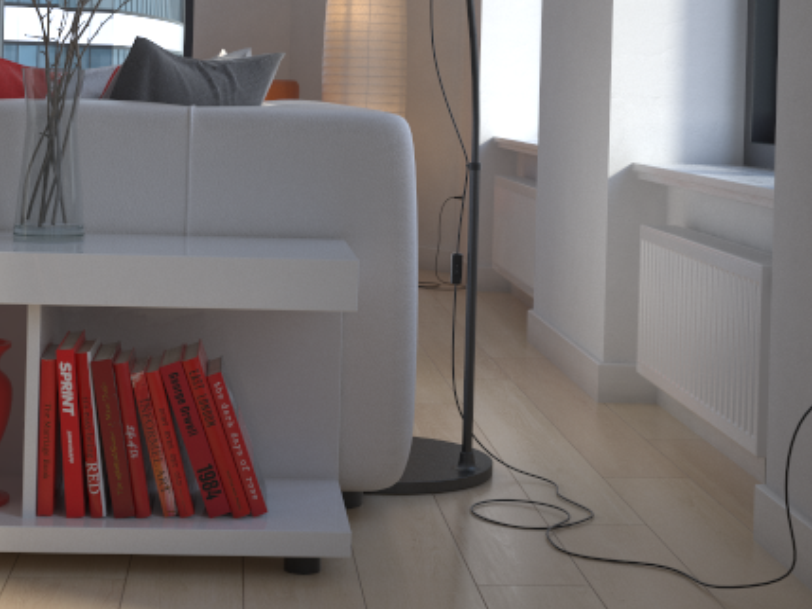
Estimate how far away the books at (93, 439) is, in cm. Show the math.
Opposite edges: (86, 338), (97, 518)
Actual size ~ 29.1 cm
Size in pixels = sqrt((97 - 86)**2 + (518 - 338)**2) = 180 px
Focal length ~ 1680 px
Depth = focal length * actual size / size in pixels = 1680 * 29.1 / 180 = 271.6 cm
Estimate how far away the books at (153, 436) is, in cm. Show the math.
Opposite edges: (135, 355), (170, 516)
Actual size ~ 26.8 cm
Size in pixels = sqrt((170 - 135)**2 + (516 - 355)**2) = 165 px
Depth = focal length * actual size / size in pixels = 1680 * 26.8 / 165 = 272.9 cm
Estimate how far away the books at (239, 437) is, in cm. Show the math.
Opposite edges: (211, 360), (260, 515)
Actual size ~ 26.6 cm
Size in pixels = sqrt((260 - 211)**2 + (515 - 360)**2) = 163 px
Depth = focal length * actual size / size in pixels = 1680 * 26.6 / 163 = 274.2 cm
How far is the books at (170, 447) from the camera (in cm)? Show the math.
Opposite edges: (151, 358), (191, 515)
Actual size ~ 26.3 cm
Size in pixels = sqrt((191 - 151)**2 + (515 - 358)**2) = 162 px
Depth = focal length * actual size / size in pixels = 1680 * 26.3 / 162 = 272.7 cm
